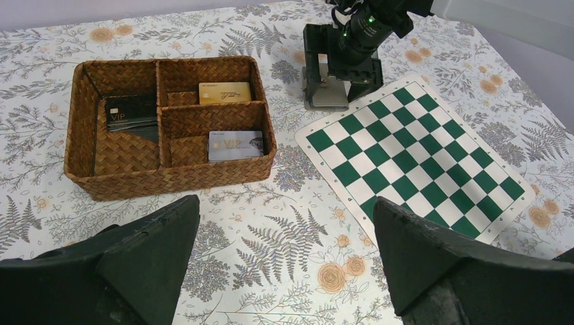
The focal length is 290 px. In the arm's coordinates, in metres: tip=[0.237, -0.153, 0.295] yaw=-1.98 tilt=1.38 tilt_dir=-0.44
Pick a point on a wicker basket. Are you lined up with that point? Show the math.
Wicker basket: at (122, 166)
Spot straight below the gripper: (252, 278)
Gap right in the picture ≈ -0.203 m
Gap up in the picture ≈ 0.152 m
Picture right, in the arm's axes = (cos(yaw), sin(yaw)) = (cos(-1.98), sin(-1.98)) = (-0.398, -0.917)
Picture up, in the arm's axes = (-sin(yaw), cos(yaw)) = (0.917, -0.398)
Move = gap right · picture right + gap up · picture up = -0.203 · (-0.398, -0.917) + 0.152 · (0.917, -0.398) = (0.220, 0.126) m
Goal = tip + move = (0.237, -0.153) + (0.220, 0.126) = (0.457, -0.027) m
Distance to move = √(0.220² + 0.126²) = 0.254 m
Lined up (within 0.02 m)? 0.254 ≥ 0.02, so no
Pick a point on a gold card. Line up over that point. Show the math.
Gold card: at (218, 93)
Spot straight below the gripper: (252, 278)
Gap right in the picture ≈ -0.078 m
Gap up in the picture ≈ 0.288 m
Picture right, in the arm's axes = (cos(yaw), sin(yaw)) = (cos(-1.98), sin(-1.98)) = (-0.398, -0.917)
Picture up, in the arm's axes = (-sin(yaw), cos(yaw)) = (0.917, -0.398)
Move = gap right · picture right + gap up · picture up = -0.078 · (-0.398, -0.917) + 0.288 · (0.917, -0.398) = (0.295, -0.043) m
Goal = tip + move = (0.237, -0.153) + (0.295, -0.043) = (0.532, -0.196) m
Distance to move = √(0.295² + (-0.043)²) = 0.298 m
Lined up to begin with (within 0.02 m)? 0.298 ≥ 0.02, so no
